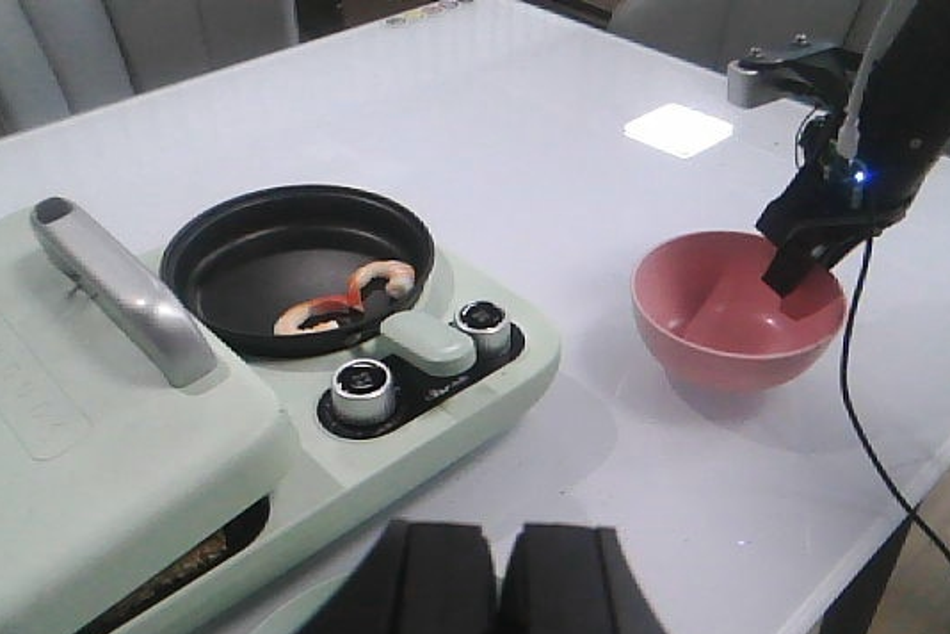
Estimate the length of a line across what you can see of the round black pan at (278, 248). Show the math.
Actual span ≈ 16.3 cm
Edges: (161, 271), (429, 271)
Apparent span = 429 - 161 = 268 px
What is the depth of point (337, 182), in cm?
77.4
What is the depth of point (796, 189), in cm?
50.7
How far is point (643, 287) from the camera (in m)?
0.599
